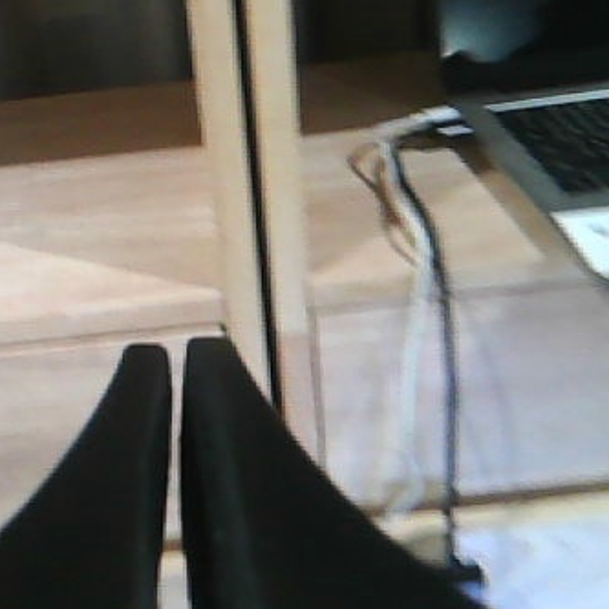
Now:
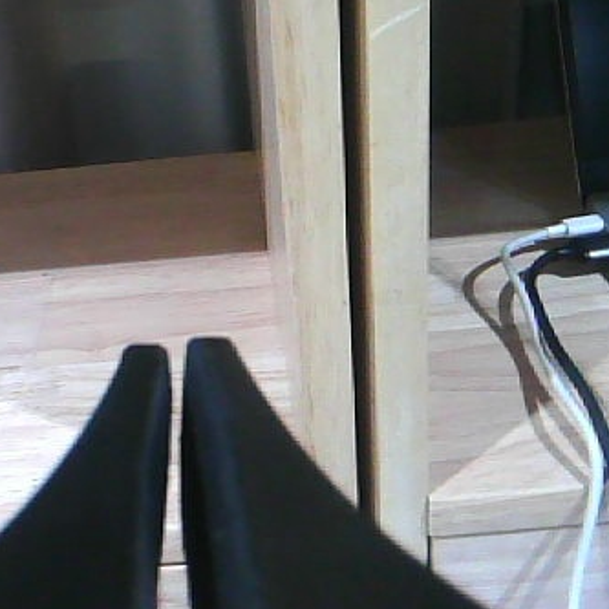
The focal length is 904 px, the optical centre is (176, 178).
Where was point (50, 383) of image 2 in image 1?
[38, 231]
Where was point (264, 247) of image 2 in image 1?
[200, 142]
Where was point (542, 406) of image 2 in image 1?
[394, 227]
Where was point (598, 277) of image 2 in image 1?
[448, 149]
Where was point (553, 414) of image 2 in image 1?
[401, 230]
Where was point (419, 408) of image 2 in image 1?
[297, 209]
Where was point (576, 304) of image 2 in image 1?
[430, 167]
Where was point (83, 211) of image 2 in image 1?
[58, 125]
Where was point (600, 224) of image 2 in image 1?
[453, 113]
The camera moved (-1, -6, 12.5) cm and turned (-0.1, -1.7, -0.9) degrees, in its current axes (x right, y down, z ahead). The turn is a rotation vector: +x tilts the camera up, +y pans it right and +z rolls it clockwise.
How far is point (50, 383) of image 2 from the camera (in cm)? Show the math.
Same point in image 1: (38, 231)
Lens distortion: small
Without the rotation = (38, 231) rotated by (0.1, 1.7, 0.9) degrees = (65, 227)
Shift in y = 227 - 383 = -156 px
Pixels from centre = 227 - 178 = 49 px
Depth = (focal length · move down - pixels from centre · move ahead) / shift = (904 · (-6) - 49 · 12.5) / (-156) = (-5424 - 612.5) / (-156) = -6036.5 / (-156) = 38.7 cm
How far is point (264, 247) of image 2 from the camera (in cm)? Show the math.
Same point in image 1: (200, 142)
Lens distortion: small
Without the rotation = (200, 142) rotated by (0.1, 1.7, 0.9) degrees = (227, 141)
Shift in y = 141 - 247 = -106 px
Pixels from centre = 141 - 178 = -37 px
Depth = (focal length · move down - pixels from centre · move ahead) / shift = (904 · (-6) - (-37) · 12.5) / (-106) = (-5424 - (-462.5)) / (-106) = -4961.5 / (-106) = 46.8 cm
